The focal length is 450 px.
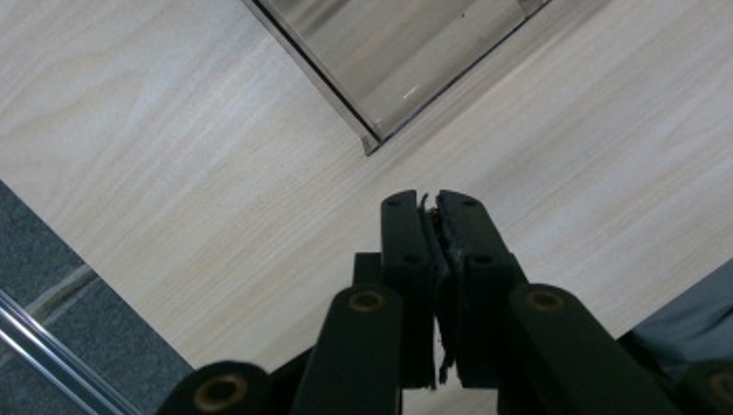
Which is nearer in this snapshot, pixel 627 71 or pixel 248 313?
pixel 627 71

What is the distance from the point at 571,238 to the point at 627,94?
69mm

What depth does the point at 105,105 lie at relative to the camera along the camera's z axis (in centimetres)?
20.2

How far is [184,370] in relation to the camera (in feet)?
3.20

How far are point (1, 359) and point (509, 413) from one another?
48.38 inches

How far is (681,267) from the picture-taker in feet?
0.68

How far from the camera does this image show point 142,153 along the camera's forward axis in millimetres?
206

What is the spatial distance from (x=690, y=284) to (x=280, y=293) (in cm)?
19.7

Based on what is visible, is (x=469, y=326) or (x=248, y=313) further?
(x=248, y=313)

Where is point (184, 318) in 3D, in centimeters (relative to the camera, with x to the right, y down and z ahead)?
(-8.7, 5.3, 22.3)

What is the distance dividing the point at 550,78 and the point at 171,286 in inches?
7.79

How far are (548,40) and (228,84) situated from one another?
139 millimetres

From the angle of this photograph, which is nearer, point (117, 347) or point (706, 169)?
point (706, 169)

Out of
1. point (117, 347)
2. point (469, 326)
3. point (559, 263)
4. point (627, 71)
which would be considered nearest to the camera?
point (469, 326)

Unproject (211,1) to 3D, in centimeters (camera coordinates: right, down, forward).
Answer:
(-6.5, -8.6, 19.0)

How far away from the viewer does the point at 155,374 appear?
0.98 metres

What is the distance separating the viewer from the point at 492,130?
19.7cm

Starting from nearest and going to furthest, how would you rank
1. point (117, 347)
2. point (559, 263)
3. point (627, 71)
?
1. point (627, 71)
2. point (559, 263)
3. point (117, 347)

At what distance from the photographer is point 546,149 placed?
19.7 cm

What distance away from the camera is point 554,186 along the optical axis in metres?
0.20

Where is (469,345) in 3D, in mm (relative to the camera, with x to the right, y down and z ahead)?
(18, 24, 78)

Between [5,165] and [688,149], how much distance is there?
0.31m

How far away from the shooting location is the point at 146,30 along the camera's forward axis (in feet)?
0.64
